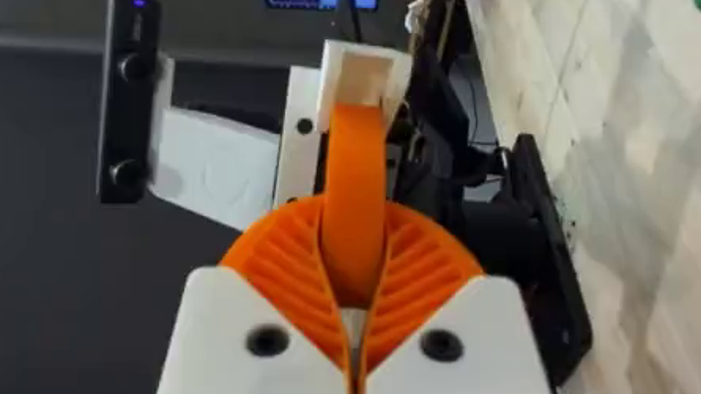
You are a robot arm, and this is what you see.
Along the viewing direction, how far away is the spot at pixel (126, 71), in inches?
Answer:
13.0
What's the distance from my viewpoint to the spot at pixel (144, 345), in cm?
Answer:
227.8
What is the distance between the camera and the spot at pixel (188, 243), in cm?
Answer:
264.7
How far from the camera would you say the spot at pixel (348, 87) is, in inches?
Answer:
9.3
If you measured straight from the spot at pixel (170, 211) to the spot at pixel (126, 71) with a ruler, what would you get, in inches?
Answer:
100.5
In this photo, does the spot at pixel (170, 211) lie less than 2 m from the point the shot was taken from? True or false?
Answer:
false
